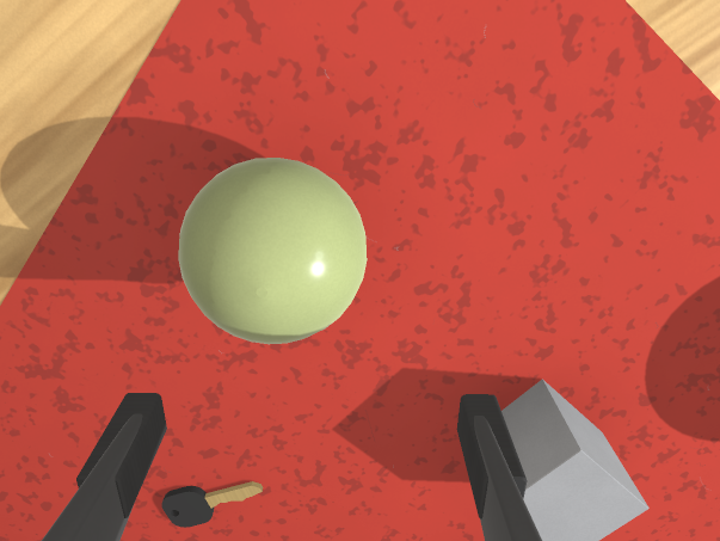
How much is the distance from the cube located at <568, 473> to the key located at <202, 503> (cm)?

They're about 15.7 centimetres apart.

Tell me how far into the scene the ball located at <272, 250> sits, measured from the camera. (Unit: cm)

It's about 14.0 centimetres away.

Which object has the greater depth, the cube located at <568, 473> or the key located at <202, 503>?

The key, by depth.

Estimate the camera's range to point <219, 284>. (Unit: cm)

It's 14.4 centimetres away.

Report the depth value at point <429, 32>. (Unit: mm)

170 millimetres or so.

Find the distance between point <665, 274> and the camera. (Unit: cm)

Its depth is about 20.6 centimetres.

